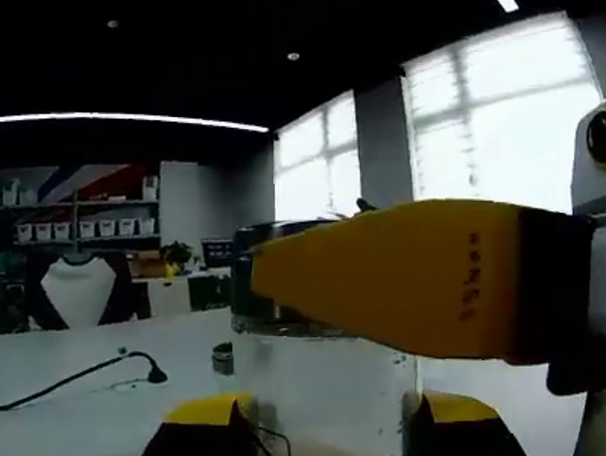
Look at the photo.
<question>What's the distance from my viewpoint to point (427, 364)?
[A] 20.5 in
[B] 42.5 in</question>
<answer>[A] 20.5 in</answer>
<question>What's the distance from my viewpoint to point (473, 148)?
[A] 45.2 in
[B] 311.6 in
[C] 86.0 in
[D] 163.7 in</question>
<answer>[C] 86.0 in</answer>
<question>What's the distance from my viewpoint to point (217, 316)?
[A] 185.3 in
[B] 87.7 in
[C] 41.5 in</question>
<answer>[C] 41.5 in</answer>
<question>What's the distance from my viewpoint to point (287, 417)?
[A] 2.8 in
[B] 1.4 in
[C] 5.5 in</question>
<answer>[A] 2.8 in</answer>
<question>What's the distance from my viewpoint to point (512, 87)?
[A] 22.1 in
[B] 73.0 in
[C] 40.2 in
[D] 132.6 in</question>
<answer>[B] 73.0 in</answer>
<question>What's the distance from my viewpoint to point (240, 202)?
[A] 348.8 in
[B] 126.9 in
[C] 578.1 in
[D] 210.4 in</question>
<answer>[D] 210.4 in</answer>
